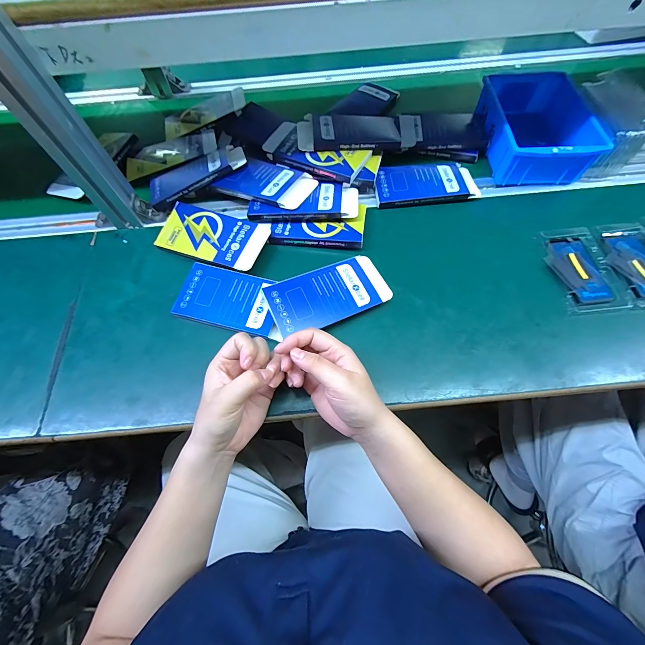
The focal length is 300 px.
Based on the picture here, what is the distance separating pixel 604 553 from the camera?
0.43 m

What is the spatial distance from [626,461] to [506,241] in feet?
1.30

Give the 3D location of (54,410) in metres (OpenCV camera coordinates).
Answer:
(-0.310, 0.101, 0.349)

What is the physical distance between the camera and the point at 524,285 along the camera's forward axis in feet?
1.31

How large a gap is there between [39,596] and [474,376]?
694 mm

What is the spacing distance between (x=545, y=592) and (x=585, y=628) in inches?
1.19

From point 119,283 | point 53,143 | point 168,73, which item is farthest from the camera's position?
point 168,73

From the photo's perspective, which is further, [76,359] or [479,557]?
[76,359]

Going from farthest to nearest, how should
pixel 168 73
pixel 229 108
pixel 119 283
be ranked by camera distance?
pixel 168 73, pixel 229 108, pixel 119 283

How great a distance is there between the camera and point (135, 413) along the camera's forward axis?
35.7 cm

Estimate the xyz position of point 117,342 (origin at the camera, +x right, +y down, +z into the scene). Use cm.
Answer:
(-25.9, 2.5, 38.2)

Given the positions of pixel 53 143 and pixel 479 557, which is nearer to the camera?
pixel 479 557

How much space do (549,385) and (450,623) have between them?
10.71 inches

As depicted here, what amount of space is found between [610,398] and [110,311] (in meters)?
0.80

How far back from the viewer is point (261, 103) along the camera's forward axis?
0.54 metres

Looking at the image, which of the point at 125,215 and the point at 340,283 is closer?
the point at 340,283

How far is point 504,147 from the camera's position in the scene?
17.50 inches

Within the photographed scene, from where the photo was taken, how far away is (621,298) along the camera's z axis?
1.246ft

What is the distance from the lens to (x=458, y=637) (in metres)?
0.18

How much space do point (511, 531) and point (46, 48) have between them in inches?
25.94

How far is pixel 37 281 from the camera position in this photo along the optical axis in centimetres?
42.1

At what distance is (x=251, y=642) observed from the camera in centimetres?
21.0

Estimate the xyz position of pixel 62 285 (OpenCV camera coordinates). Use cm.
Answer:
(-35.9, -5.2, 41.8)
